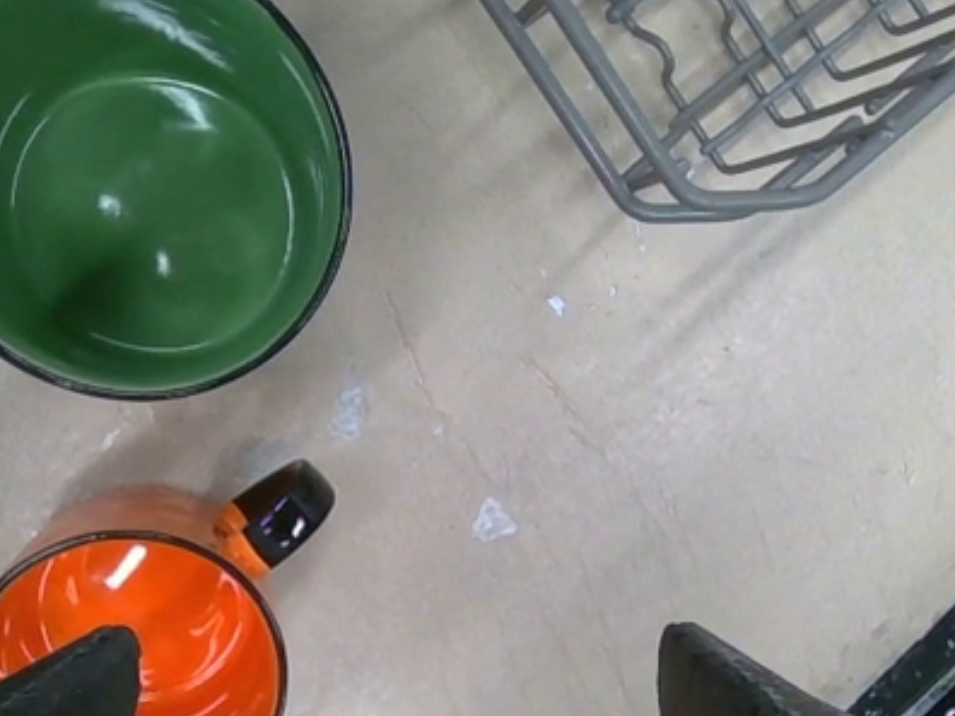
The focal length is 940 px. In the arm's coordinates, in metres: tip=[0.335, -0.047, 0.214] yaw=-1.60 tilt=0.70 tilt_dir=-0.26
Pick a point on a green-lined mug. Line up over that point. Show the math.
Green-lined mug: at (116, 155)
Going straight down, the gripper lands at: (329, 509)
Error right in the picture ≈ -0.062 m
Error up in the picture ≈ 0.108 m
Picture right, in the arm's axes = (cos(yaw), sin(yaw)) = (cos(-1.60), sin(-1.60)) = (-0.029, -1.000)
Picture up, in the arm's axes = (-sin(yaw), cos(yaw)) = (1.000, -0.029)
Move = error right · picture right + error up · picture up = -0.062 · (-0.029, -1.000) + 0.108 · (1.000, -0.029) = (0.110, 0.059) m
New position = tip + move = (0.335, -0.047) + (0.110, 0.059) = (0.445, 0.012) m
Distance to move = √(0.110² + 0.059²) = 0.125 m
Lined up before the move (within 0.02 m)? 0.125 ≥ 0.02, so no
